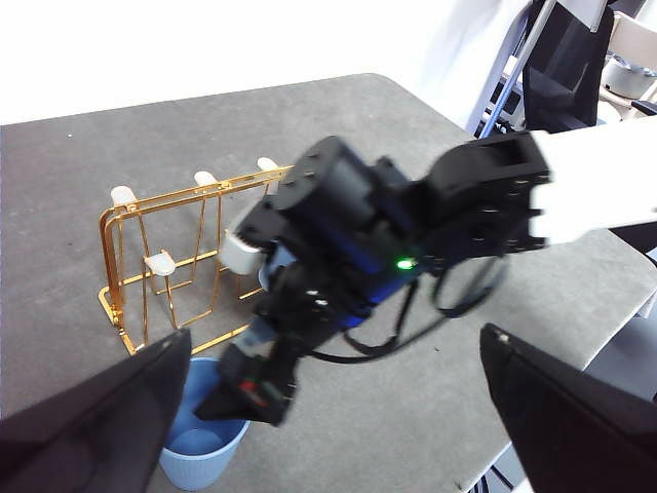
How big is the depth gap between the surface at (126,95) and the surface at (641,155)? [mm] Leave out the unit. 545
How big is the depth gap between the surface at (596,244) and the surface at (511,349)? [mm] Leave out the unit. 721
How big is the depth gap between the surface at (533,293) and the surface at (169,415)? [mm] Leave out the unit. 592
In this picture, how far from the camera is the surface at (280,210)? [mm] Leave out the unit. 278
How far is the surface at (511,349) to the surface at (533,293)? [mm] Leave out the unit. 650
